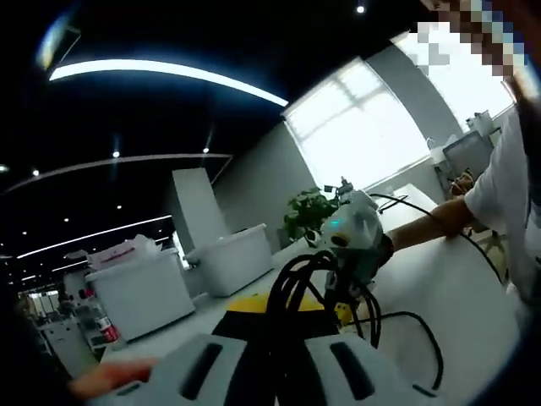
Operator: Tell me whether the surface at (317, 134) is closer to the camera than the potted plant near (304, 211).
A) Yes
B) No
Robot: B
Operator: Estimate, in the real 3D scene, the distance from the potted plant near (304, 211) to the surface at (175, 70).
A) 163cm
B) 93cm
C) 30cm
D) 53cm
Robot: A
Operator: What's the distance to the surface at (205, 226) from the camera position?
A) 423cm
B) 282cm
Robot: B
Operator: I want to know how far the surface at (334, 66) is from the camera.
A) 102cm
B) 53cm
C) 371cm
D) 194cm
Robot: D
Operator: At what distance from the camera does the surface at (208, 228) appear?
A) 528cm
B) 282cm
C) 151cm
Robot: B
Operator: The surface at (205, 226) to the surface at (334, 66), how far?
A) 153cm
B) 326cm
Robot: B
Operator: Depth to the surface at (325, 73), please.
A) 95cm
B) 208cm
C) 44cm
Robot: B
